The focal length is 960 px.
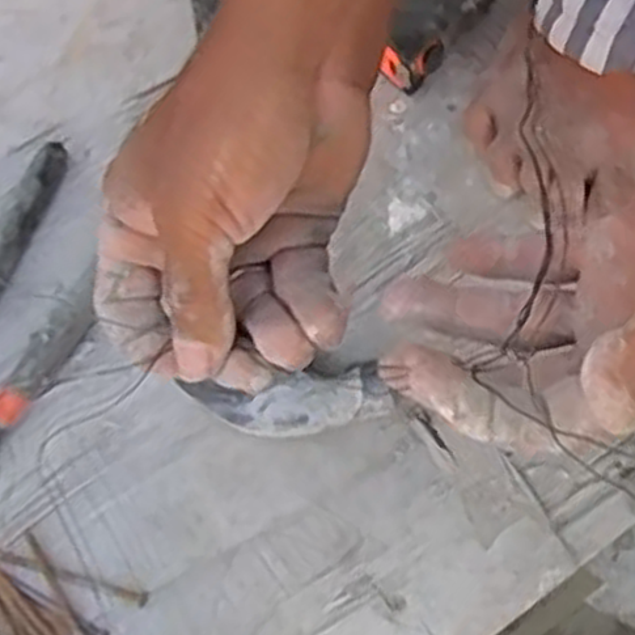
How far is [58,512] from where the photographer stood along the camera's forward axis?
1.519ft

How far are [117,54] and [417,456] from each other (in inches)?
10.52

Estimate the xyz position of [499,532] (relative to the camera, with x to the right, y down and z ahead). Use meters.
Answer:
(0.081, 0.093, 0.424)

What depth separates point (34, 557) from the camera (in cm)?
46.0

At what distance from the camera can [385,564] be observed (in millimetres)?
430

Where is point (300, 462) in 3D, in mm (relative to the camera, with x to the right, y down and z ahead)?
(-5, 64, 446)

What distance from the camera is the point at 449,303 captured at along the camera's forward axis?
32.1cm

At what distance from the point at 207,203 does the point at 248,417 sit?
6.23 inches

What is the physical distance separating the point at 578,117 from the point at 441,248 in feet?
0.302

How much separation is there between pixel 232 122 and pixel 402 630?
0.237 metres

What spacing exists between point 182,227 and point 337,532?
18.9 cm

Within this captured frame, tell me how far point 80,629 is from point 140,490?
0.060 meters

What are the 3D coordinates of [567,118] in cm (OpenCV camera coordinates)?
(11.8, -9.4, 43.7)

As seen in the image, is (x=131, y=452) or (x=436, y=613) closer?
(x=436, y=613)

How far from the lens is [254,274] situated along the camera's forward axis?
347 millimetres

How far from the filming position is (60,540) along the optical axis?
1.510 ft

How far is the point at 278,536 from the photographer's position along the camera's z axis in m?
0.442

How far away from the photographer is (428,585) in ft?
1.390

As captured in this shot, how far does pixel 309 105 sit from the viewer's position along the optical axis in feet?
1.007
